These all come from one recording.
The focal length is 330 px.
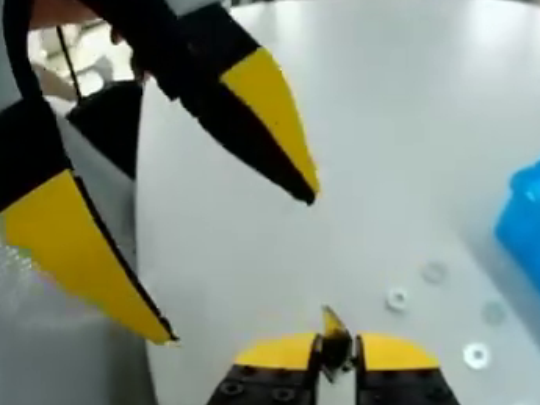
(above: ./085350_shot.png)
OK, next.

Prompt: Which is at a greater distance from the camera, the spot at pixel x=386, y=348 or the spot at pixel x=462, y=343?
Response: The spot at pixel x=462, y=343

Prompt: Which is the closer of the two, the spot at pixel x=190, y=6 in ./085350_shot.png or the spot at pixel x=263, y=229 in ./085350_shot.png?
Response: The spot at pixel x=190, y=6 in ./085350_shot.png

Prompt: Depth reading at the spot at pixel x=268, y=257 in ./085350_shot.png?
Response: 8.6 in

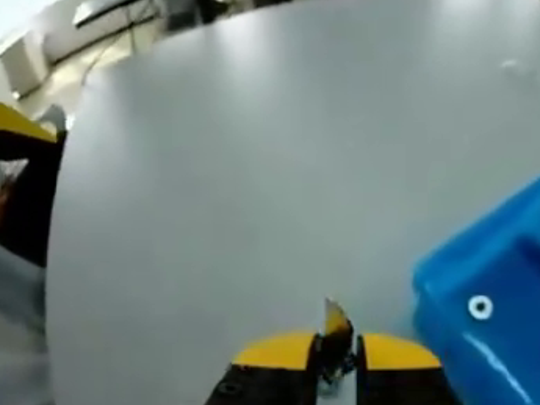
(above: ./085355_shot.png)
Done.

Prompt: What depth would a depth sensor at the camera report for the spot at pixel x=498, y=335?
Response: 5.8 in

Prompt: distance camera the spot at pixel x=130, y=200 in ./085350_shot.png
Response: 10.7 in

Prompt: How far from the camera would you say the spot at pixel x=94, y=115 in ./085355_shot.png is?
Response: 16.7 in

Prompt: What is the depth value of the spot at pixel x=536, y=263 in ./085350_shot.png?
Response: 6.4 in

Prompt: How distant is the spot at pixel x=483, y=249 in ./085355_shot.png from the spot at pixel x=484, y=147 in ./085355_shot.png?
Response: 5.2 in

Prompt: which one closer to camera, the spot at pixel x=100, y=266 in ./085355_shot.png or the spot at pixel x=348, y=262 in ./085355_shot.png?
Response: The spot at pixel x=348, y=262 in ./085355_shot.png

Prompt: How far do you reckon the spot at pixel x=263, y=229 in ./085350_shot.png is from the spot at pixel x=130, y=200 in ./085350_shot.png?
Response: 4.9 in

